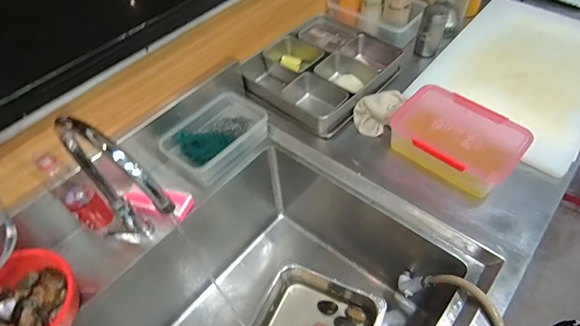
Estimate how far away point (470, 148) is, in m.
0.728
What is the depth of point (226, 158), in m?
0.804
